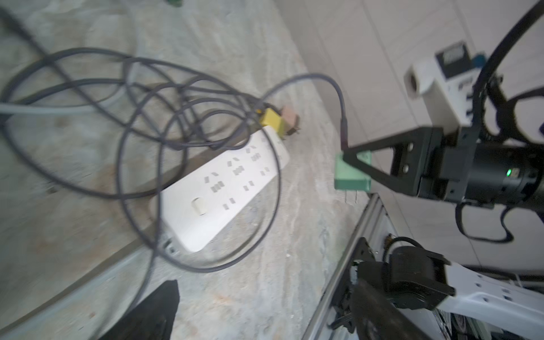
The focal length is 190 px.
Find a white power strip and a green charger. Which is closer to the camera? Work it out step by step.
White power strip: at (204, 200), depth ≈ 21.7 cm
Green charger: at (350, 178), depth ≈ 24.4 cm
Compare the depths: 21.7 < 24.4
Closer to the camera: white power strip
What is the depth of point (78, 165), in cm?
17.9
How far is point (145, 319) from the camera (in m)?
0.069
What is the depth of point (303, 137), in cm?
43.5
